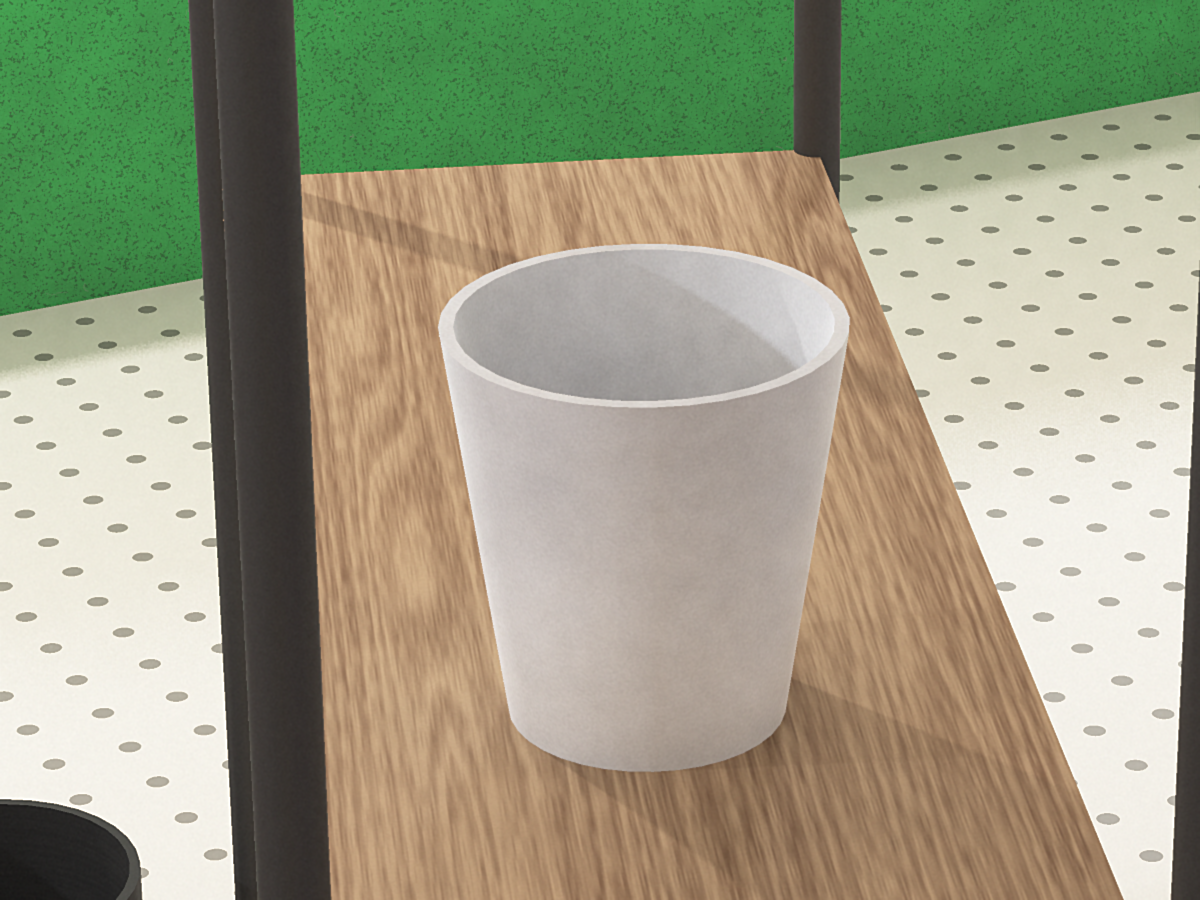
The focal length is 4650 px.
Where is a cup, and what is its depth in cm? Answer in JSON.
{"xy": [645, 499], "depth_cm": 90.6}
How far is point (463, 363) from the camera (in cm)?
91.5
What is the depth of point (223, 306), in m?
1.250
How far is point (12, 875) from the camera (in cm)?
135.3
